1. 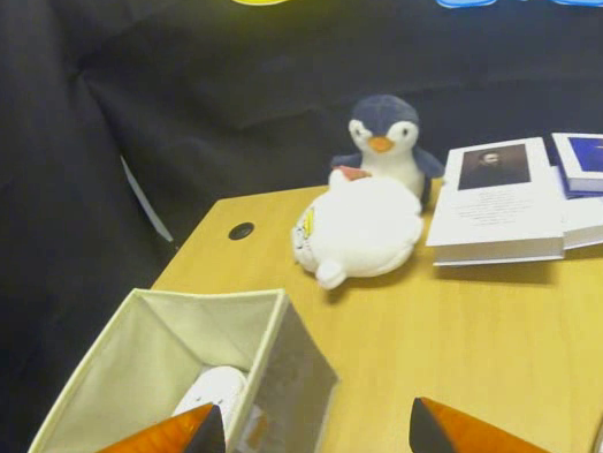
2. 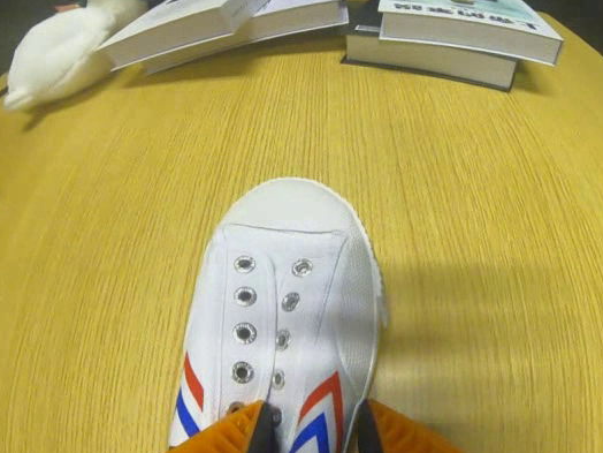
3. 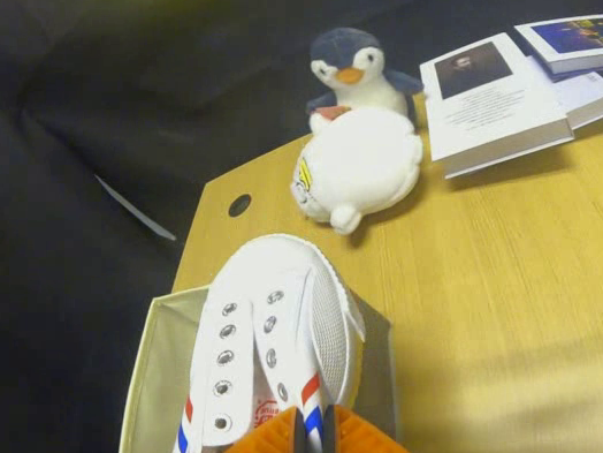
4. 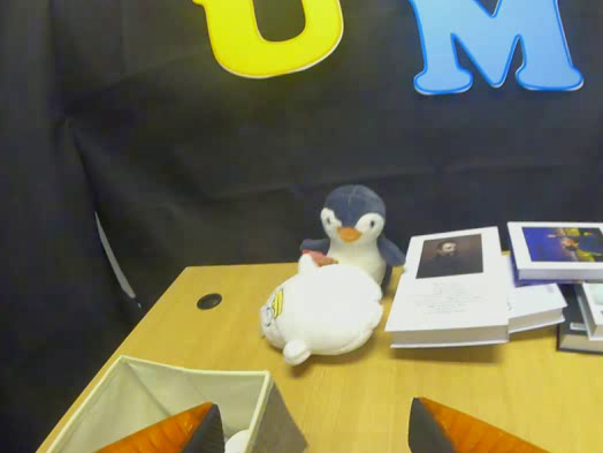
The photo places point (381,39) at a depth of 25.7 inches.
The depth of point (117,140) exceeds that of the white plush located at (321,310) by 14.6 inches.
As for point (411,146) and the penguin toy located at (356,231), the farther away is point (411,146).
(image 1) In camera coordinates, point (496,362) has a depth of 13.3 inches.
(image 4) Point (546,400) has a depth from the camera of 14.1 inches.
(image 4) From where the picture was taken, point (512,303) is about 18.9 inches away.
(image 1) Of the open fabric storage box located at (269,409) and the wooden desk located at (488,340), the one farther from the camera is the wooden desk.
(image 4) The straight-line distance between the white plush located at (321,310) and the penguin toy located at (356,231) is 6.2 inches.
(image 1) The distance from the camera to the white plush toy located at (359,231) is 18.7 inches.
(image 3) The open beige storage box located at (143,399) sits 11.2 inches from the camera.
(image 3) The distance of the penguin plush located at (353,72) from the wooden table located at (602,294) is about 16.9 inches.
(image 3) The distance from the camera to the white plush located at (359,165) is 17.6 inches.
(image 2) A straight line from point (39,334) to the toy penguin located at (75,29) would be 15.8 inches long.
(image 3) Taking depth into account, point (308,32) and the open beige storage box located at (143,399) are 28.5 inches apart.
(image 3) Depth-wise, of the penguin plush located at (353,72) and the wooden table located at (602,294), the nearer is the wooden table.
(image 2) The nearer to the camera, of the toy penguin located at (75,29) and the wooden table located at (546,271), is the wooden table.
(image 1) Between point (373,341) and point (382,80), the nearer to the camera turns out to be point (373,341).
